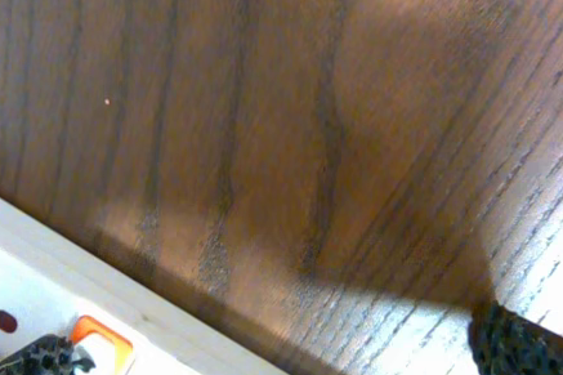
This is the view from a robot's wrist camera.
What lateral and vertical jog brings the TCP onto the line toward the power strip? (Unit: millimeters) Answer: Left: 63 mm, up: 9 mm.
Tell me the distance from the viewpoint to the power strip. (Unit: millimeters) Answer: Approx. 105 mm.
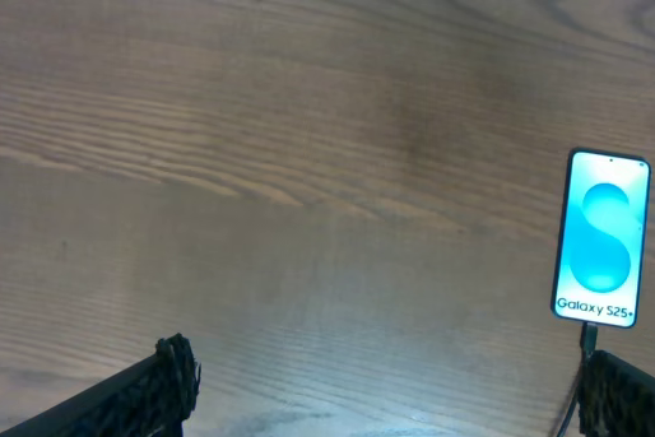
Tell me the distance from the viewpoint to the phone. (Unit: millimeters) Answer: Approx. 380 mm.
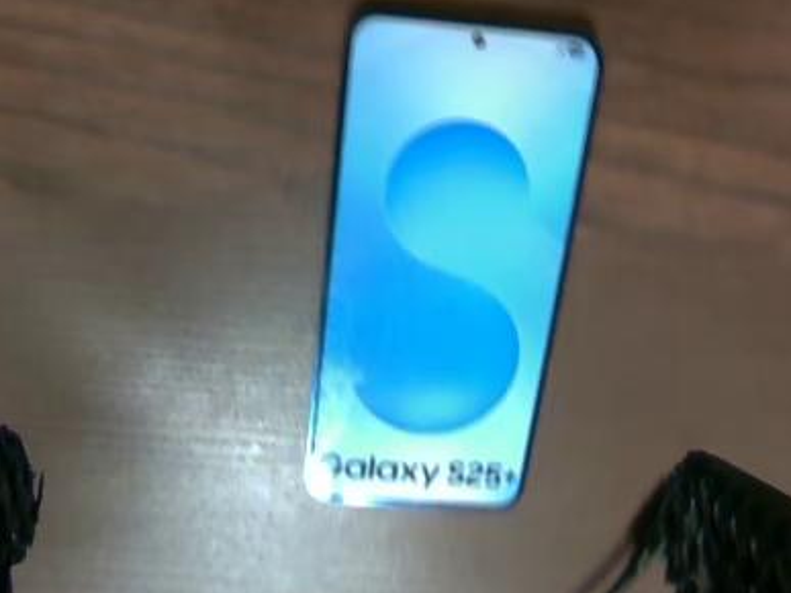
Tell me the distance from the viewpoint to the phone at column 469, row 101. (Unit: millimeters) Answer: Approx. 189 mm.
